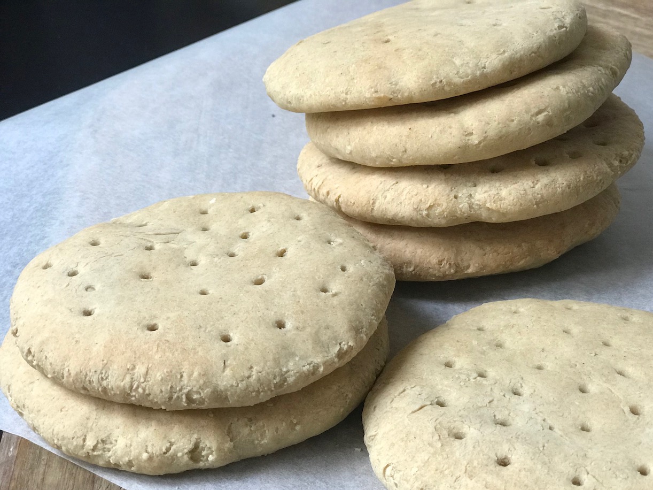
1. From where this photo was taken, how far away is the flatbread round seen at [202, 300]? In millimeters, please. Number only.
358
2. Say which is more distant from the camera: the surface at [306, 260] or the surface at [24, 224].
surface at [24, 224]
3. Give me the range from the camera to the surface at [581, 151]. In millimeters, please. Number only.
411
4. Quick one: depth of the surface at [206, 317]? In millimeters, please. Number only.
352
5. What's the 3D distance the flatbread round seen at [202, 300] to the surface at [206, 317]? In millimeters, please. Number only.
8
